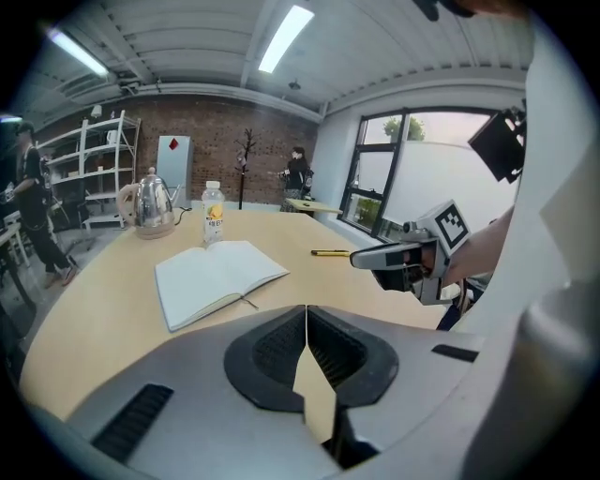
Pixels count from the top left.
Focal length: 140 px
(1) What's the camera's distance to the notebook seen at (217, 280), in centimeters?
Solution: 25.6 centimeters
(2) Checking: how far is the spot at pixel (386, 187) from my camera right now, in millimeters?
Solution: 1812 millimeters
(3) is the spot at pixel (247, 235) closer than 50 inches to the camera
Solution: yes
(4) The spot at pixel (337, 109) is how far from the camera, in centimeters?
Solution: 215.0 centimeters
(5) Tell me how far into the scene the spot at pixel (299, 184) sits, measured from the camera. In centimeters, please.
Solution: 201.2 centimeters
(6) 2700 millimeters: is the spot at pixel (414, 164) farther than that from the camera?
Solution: no
